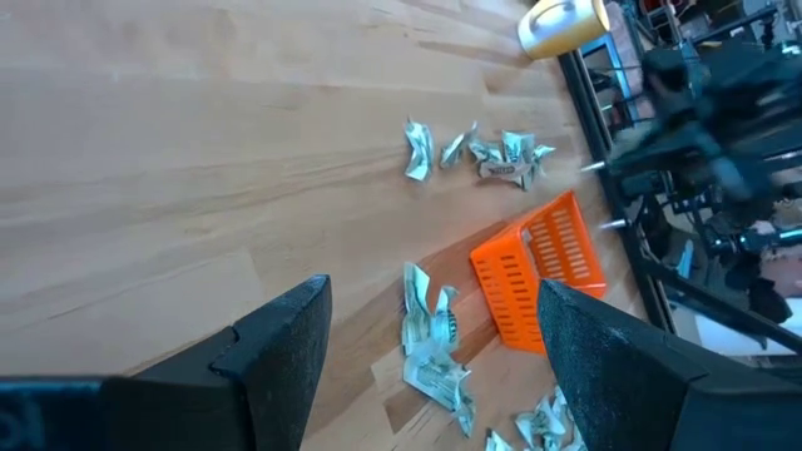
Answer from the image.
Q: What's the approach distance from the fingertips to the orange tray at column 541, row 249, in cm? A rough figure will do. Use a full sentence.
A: Along where the gripper points, the separation between its tips and the orange tray at column 541, row 249 is 31 centimeters.
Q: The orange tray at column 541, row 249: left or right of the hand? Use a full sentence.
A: Compared with the jaws, the orange tray at column 541, row 249 is off to the right.
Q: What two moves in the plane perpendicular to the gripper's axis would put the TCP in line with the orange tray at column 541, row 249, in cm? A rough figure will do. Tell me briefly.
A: Move 14 centimeters right and 12 centimeters down.
